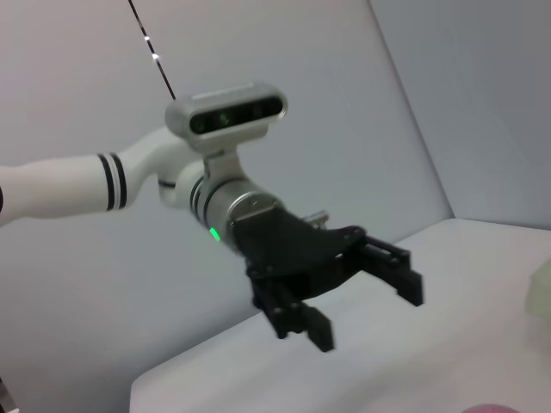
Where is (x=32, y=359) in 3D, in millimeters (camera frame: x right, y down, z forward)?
(-360, 219, 760)

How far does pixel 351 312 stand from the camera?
2.297 feet

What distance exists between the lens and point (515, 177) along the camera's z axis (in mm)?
723

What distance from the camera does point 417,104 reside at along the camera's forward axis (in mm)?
855

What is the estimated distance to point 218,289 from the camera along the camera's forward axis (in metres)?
0.83

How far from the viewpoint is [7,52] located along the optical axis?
72.0 centimetres

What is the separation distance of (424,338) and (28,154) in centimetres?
57.9

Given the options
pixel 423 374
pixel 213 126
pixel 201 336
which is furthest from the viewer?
pixel 201 336

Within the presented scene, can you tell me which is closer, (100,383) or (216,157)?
(216,157)

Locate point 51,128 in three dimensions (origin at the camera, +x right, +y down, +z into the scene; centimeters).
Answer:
(-32.5, -11.2, 74.4)

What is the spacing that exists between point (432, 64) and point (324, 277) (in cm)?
51.3

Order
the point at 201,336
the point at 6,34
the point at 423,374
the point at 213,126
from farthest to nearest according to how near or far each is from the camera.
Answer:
the point at 201,336, the point at 6,34, the point at 423,374, the point at 213,126

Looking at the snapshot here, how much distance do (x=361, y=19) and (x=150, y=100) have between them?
0.36 meters

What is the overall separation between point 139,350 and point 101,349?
0.06 metres

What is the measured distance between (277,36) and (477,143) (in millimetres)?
343

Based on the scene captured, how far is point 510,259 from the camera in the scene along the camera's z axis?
0.66m

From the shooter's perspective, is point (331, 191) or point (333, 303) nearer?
point (333, 303)

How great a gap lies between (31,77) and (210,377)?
18.86 inches

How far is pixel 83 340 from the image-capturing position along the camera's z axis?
0.78 m

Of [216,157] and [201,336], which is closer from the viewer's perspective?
[216,157]

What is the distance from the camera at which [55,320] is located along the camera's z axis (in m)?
0.77

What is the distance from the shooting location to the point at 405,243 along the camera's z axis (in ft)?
2.90

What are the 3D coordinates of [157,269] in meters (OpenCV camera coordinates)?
(-0.191, 0.095, 0.805)
